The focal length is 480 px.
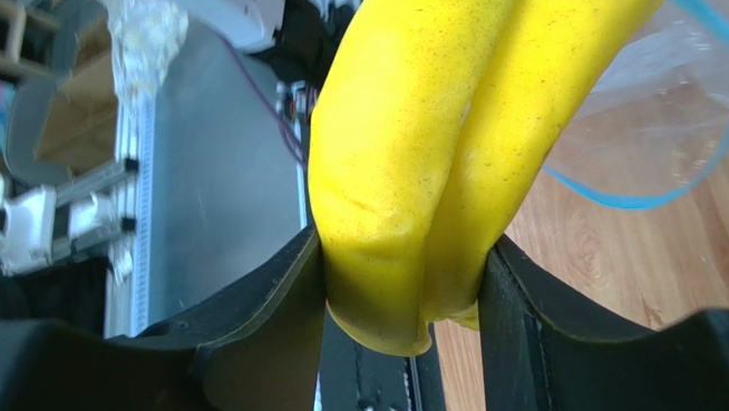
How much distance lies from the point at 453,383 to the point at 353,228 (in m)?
0.406

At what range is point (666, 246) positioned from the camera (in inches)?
15.00

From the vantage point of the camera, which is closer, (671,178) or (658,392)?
(658,392)

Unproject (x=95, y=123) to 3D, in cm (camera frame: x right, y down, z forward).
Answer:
(-58.1, -18.1, 107.3)

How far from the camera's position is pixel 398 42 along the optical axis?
0.106 metres

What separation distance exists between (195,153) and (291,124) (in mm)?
217

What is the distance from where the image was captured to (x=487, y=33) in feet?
0.346

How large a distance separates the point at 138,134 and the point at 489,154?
3.011 ft

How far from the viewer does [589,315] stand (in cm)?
7.7

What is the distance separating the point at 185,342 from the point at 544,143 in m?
0.087

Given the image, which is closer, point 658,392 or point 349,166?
point 658,392

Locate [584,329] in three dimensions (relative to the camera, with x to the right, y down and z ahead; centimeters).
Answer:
(3.3, 1.8, 7.0)

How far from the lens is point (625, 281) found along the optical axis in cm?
39.6

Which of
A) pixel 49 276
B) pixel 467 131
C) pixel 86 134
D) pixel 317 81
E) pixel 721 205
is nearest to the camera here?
pixel 467 131

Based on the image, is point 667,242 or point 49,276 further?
point 49,276

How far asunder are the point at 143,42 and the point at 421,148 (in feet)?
2.954

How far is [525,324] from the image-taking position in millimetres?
79

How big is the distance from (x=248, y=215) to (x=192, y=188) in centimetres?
14.6

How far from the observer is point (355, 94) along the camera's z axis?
0.113 meters

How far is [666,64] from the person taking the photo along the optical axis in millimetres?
400

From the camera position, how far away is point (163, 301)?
77.9 cm

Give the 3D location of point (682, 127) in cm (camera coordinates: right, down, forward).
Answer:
(27.2, -6.7, 38.6)

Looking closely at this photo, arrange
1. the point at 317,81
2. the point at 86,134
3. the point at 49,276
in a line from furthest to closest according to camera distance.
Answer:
the point at 86,134 → the point at 49,276 → the point at 317,81
